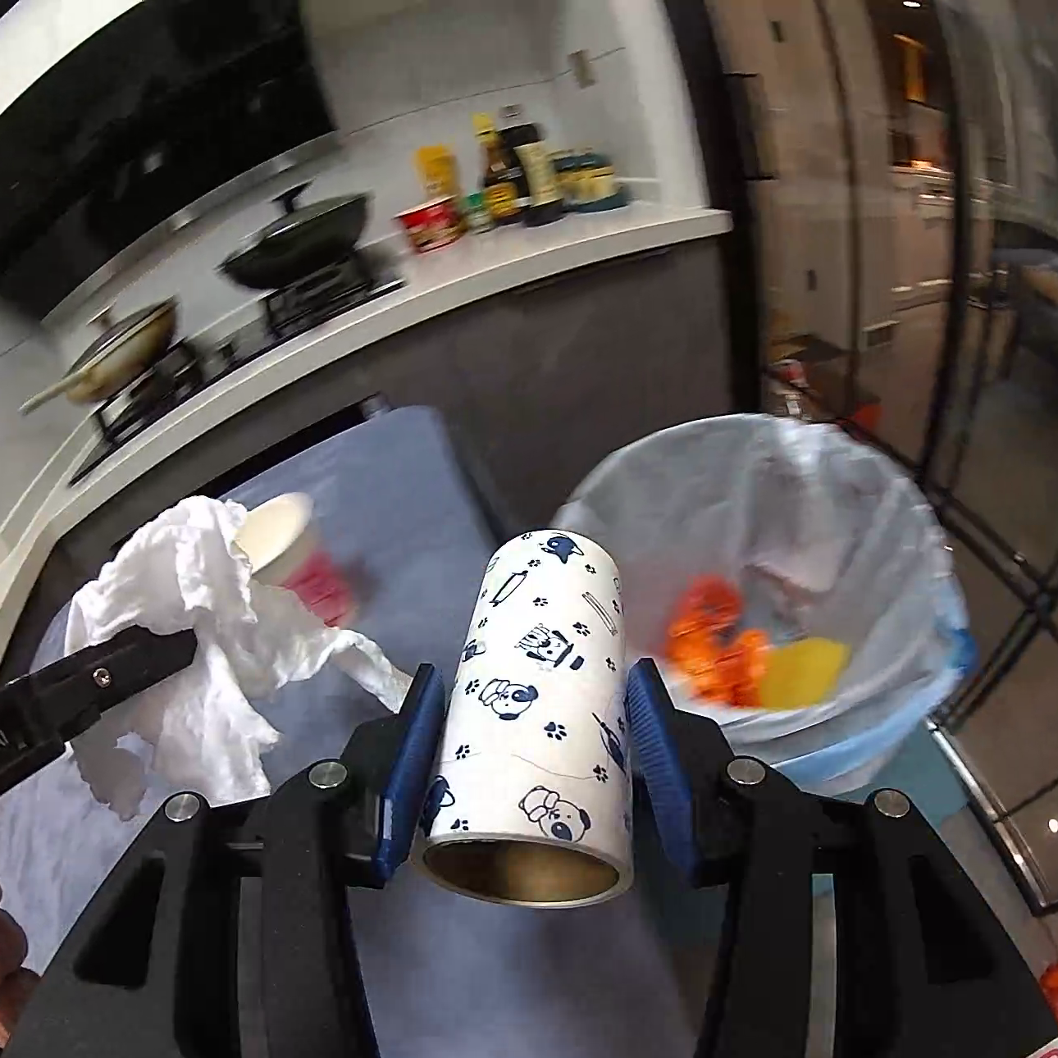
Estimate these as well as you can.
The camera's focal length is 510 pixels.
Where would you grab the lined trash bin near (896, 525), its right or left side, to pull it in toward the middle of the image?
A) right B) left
B)

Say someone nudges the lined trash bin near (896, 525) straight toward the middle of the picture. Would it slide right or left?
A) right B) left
B)

